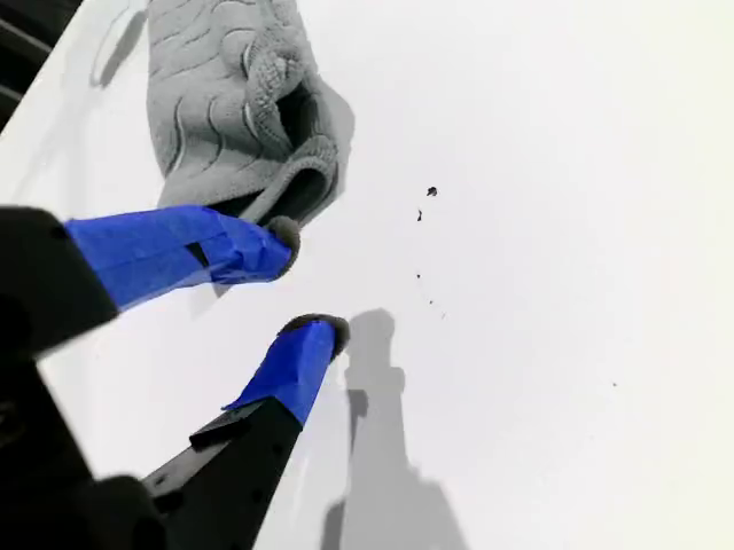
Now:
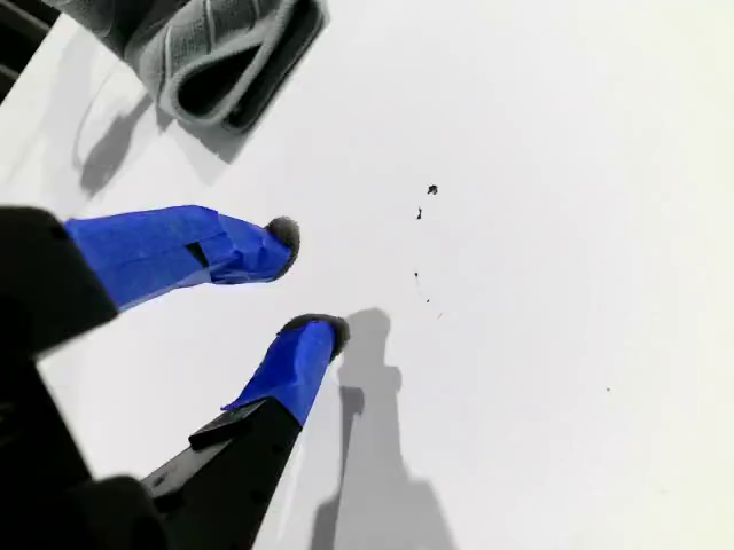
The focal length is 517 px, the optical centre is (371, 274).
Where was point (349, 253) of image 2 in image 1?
[352, 256]
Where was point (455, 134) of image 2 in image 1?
[455, 135]
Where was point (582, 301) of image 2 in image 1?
[585, 296]
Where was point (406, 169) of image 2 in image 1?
[407, 171]
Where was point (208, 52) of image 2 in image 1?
moved
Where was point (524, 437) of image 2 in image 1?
[531, 433]
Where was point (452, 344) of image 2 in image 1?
[456, 343]
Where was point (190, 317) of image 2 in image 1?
[196, 325]
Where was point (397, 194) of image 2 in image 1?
[399, 196]
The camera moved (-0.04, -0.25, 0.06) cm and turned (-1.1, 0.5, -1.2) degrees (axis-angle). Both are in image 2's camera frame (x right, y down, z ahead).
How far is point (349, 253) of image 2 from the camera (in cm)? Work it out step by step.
Match in image 1: (352, 256)
Lens distortion: small
Corrected for the turn = (352, 256) rotated by (1.1, -0.5, 1.2) degrees = (348, 246)
Disparity in y = 246 - 253 = -7 px, too small to triangulate
Depth by eye ~ 18.1 cm
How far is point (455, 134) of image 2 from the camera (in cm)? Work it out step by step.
Match in image 1: (455, 135)
Lens distortion: small
Corrected for the turn = (455, 135) rotated by (1.1, -0.5, 1.2) degrees = (454, 126)
Disparity in y = 126 - 134 = -8 px, too small to triangulate
Depth by eye ~ 16.9 cm
